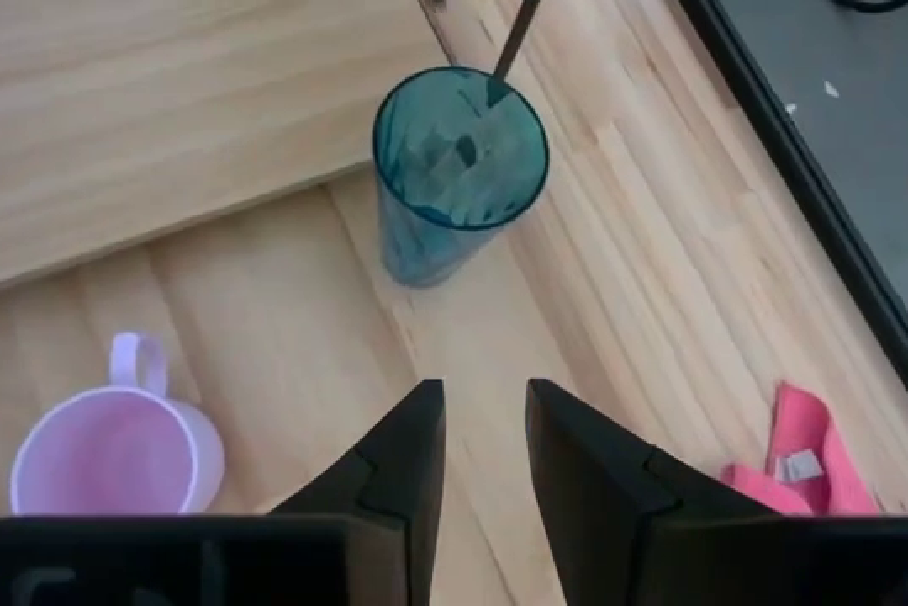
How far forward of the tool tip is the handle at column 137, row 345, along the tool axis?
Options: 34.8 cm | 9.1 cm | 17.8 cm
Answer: 17.8 cm
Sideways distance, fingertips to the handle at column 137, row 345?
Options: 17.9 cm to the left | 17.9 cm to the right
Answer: 17.9 cm to the left
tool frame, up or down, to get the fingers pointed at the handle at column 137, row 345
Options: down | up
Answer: down
